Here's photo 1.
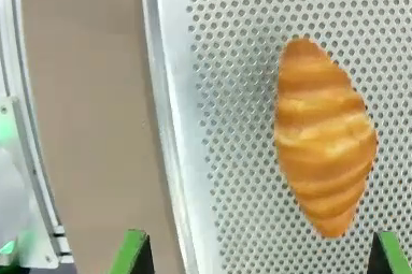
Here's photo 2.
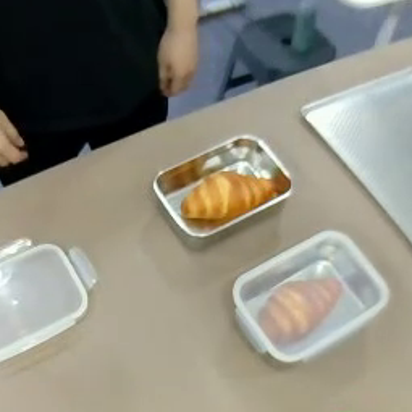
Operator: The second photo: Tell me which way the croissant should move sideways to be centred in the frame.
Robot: left
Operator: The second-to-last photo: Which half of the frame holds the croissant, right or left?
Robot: right
